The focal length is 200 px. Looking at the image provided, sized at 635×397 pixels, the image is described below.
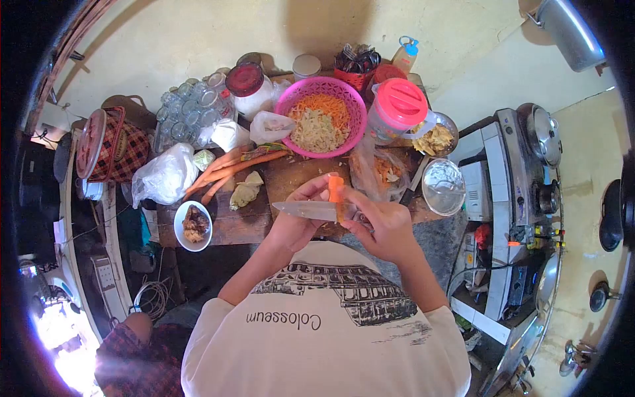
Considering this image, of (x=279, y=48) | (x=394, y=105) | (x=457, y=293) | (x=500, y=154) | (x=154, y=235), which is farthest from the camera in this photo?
(x=457, y=293)

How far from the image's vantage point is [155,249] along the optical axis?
3.247 feet

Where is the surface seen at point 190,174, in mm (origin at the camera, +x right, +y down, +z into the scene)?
(-417, -78, 526)

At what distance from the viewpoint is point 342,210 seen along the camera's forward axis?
0.933ft

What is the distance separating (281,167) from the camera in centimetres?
59.8

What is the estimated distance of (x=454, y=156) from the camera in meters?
1.306

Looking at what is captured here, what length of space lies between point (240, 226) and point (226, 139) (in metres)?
0.266

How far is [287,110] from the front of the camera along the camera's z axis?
58.2cm

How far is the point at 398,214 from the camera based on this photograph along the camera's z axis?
278 millimetres

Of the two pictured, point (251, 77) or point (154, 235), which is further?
point (154, 235)

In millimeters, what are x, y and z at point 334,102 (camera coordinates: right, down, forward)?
(27, -310, 600)

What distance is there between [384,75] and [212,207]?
0.670 metres

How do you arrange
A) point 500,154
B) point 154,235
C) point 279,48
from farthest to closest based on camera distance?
point 154,235 > point 500,154 > point 279,48

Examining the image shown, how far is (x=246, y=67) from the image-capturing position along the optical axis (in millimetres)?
412

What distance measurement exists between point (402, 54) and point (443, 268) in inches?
58.94

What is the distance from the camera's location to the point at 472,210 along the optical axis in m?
1.282

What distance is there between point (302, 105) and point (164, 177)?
1.554ft

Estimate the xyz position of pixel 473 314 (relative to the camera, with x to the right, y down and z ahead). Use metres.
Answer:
(1.111, 0.871, 1.048)

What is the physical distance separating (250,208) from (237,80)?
377mm

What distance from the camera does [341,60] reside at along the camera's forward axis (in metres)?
0.506

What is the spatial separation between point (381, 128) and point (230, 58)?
0.555 metres

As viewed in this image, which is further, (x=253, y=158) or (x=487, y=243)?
(x=487, y=243)
